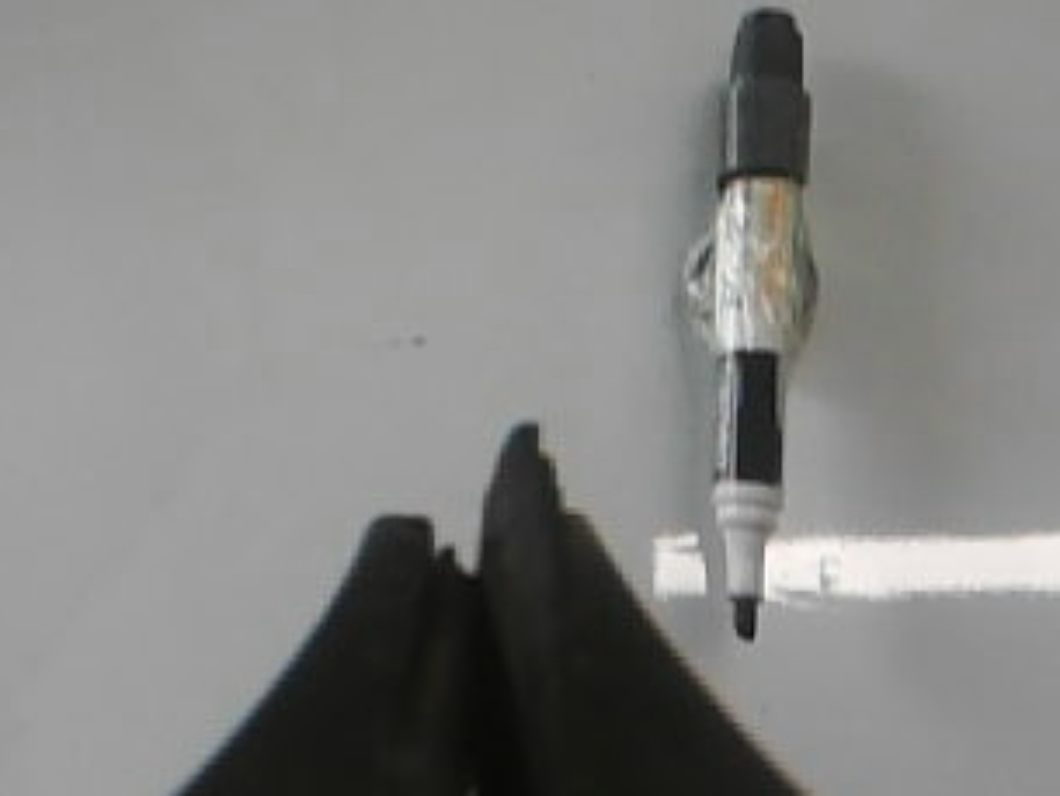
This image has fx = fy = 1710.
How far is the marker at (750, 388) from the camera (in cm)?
37.7
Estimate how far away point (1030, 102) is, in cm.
40.2
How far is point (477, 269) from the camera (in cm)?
39.4
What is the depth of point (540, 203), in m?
0.398
